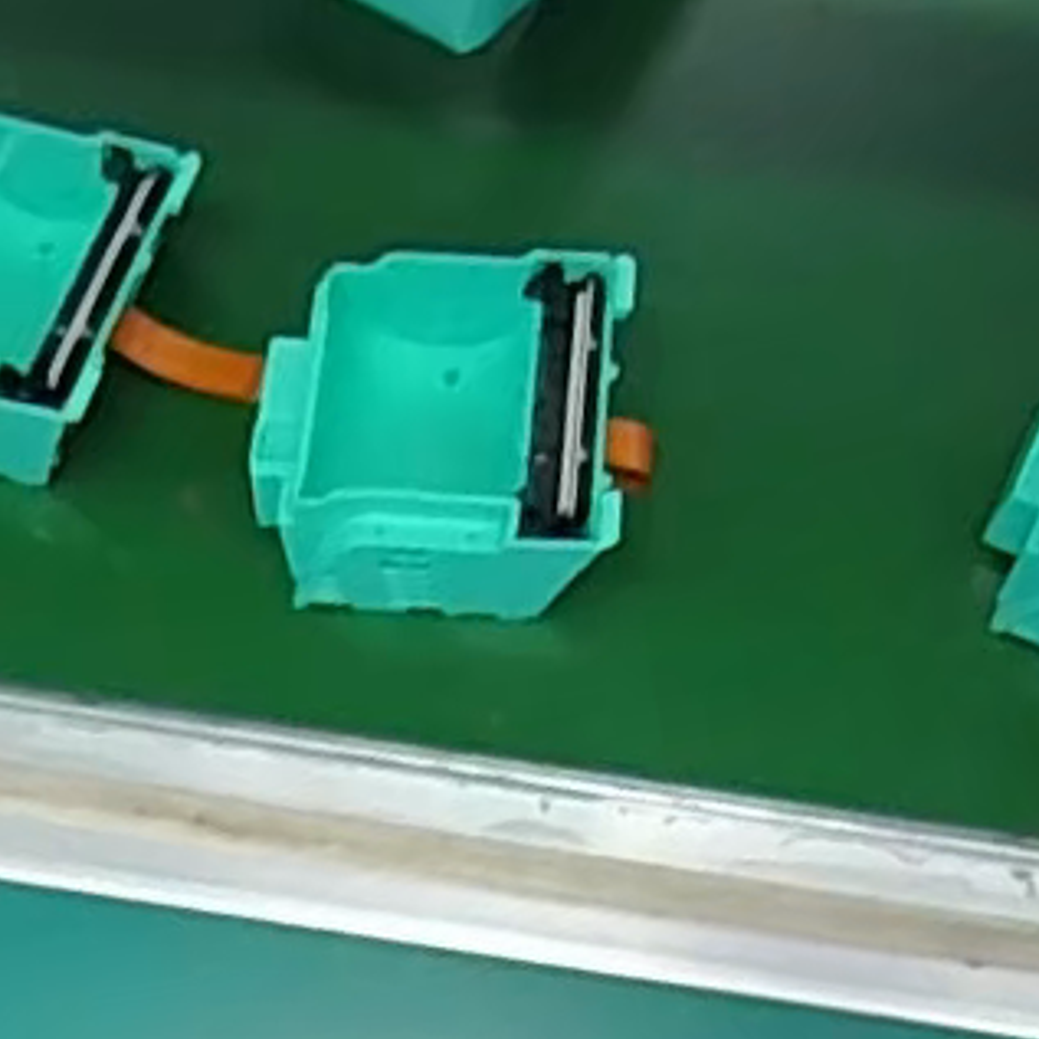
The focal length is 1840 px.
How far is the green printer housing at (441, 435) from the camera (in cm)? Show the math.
Edges: (249, 438), (607, 438)
Physical size ≈ 8.0 cm
Apparent size = 607 − 249 = 358 px
Distance = focal length × physical size / apparent size = 1840 × 8.0 / 358 = 41.1 cm
